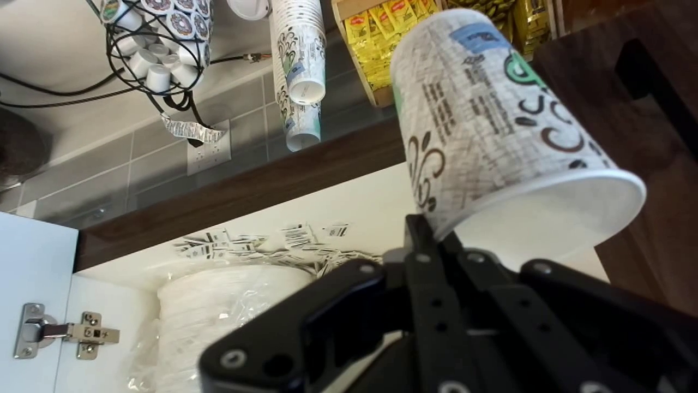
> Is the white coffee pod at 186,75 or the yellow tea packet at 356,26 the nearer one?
The yellow tea packet
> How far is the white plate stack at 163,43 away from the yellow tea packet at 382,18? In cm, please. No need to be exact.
38 centimeters
